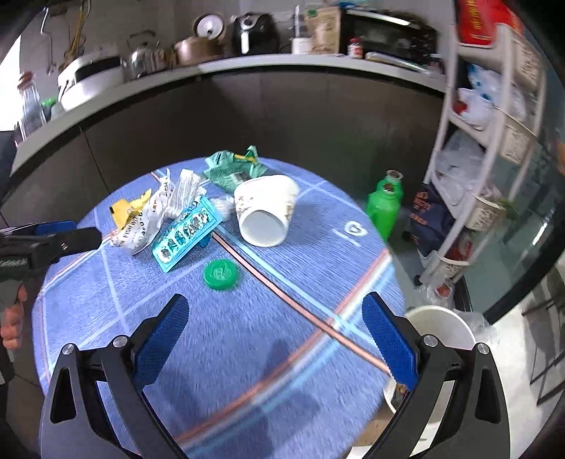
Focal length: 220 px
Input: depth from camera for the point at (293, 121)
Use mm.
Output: 941
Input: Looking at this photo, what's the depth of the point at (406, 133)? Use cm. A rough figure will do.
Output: 83
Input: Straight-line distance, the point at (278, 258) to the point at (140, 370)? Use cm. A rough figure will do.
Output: 20
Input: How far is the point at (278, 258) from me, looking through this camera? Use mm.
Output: 246
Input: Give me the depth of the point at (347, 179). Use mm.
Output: 1109
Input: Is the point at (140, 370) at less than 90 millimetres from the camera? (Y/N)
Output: Y
